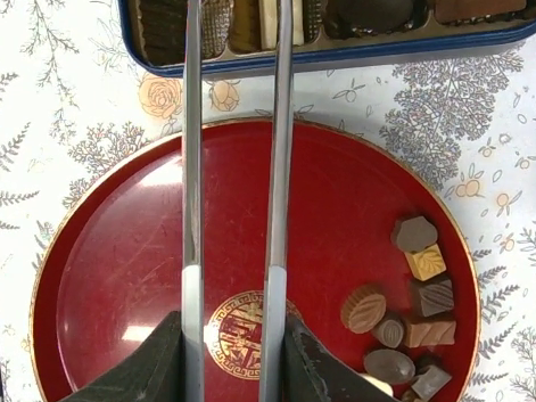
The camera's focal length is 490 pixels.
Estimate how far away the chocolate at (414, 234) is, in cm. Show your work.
Physical size ≈ 3.0 cm
Endpoints: (392, 240), (436, 229)
Size in the image = √((436 - 392)² + (240 - 229)²) = 45 px
Distance from the camera = focal length · physical size / size in the image = 490 · 3.0 / 45 = 32.7 cm
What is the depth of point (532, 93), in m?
0.31
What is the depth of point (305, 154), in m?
0.32
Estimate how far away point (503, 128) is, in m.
0.32
